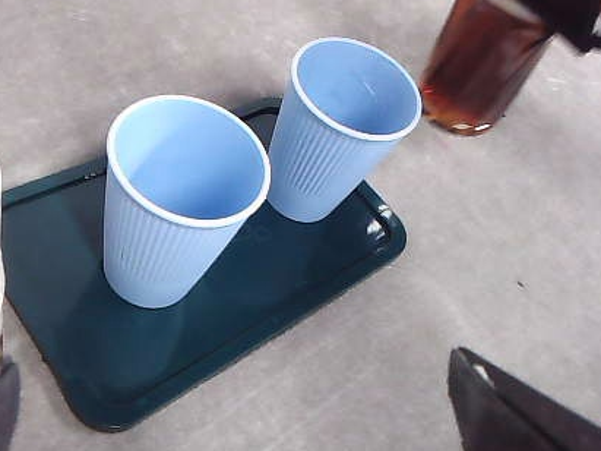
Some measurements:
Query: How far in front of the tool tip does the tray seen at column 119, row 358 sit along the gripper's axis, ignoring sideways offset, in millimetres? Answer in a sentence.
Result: The tray seen at column 119, row 358 lies ahead of the gripper tips, along the gripper axis, by 216 mm.
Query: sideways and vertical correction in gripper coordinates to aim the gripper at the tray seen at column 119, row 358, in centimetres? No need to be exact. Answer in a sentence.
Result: The sideways and vertical offset from the gripper's axis to the tray seen at column 119, row 358 is 7 cm to the left and 14 cm down.
